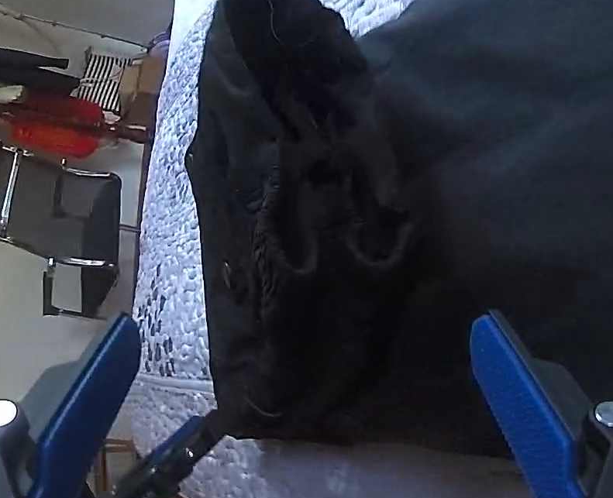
(1) Is the spot at (167, 325) or is the black chair at (56, 212) the farther one from the camera?
Solution: the black chair at (56, 212)
(2) How far from the camera would you say the spot at (161, 237) is?
Solution: 0.70 metres
(3) Can you estimate how far the black chair at (56, 212) is from the spot at (115, 0)?
Solution: 1.26 metres
(4) How far off is the spot at (45, 224) from whoever took this picture?
Solution: 1.80 metres
(5) Please tell me the depth of the spot at (115, 0) as seen from the camera.
Solution: 2.24 metres
(6) Could you work out the distance between the spot at (130, 199) and the spot at (45, 224)?
Solution: 0.68 metres
(7) nearer the camera? the spot at (130, 199) or the spot at (11, 314)
Solution: the spot at (11, 314)
(8) How far is the spot at (104, 193) from where the picture was taken?
Solution: 1.98 metres
